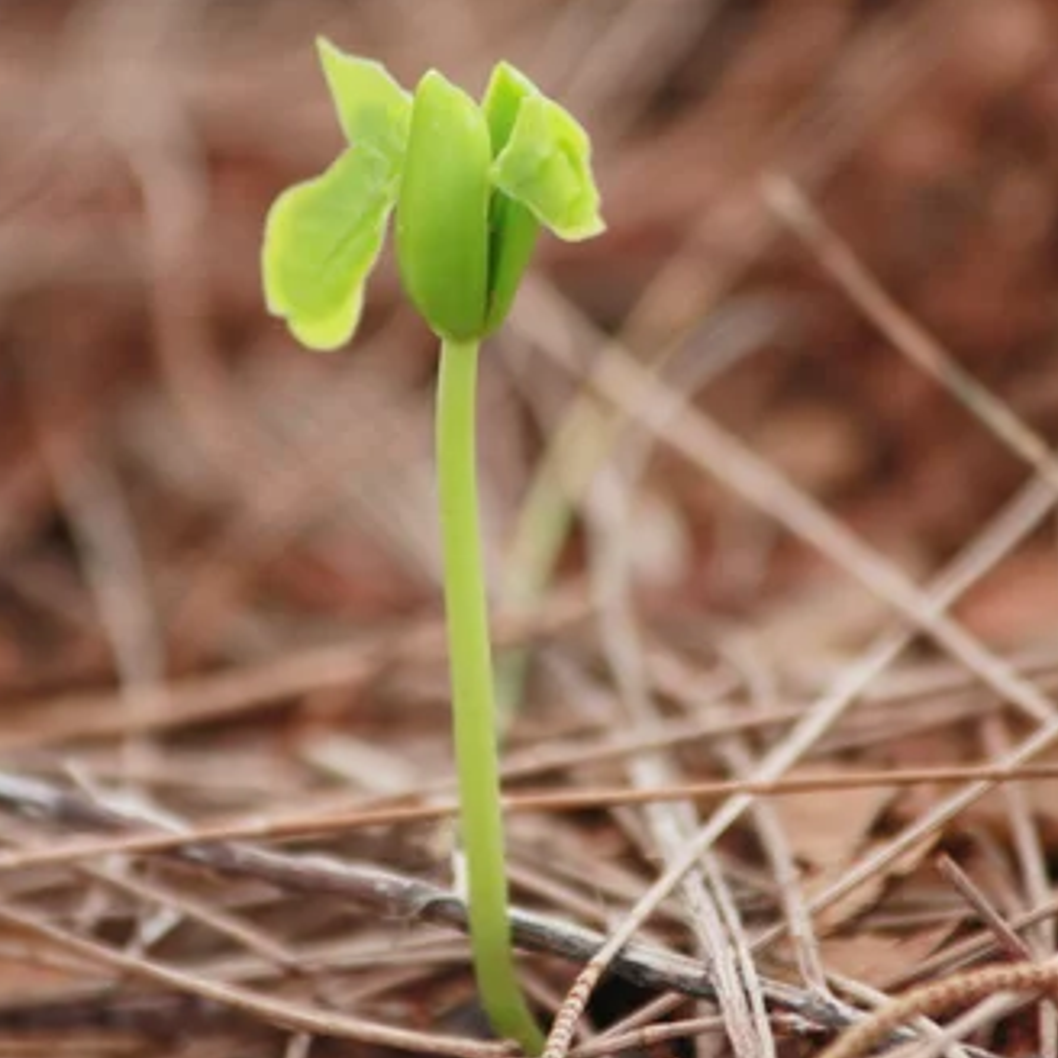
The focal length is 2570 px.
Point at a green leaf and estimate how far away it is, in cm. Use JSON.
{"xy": [446, 211], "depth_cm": 17.5}
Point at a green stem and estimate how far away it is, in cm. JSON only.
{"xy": [475, 701], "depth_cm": 18.6}
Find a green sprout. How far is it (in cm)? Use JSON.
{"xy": [466, 301], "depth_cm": 17.8}
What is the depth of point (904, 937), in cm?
20.3
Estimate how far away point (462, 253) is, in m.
0.176
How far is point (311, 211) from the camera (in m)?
0.184
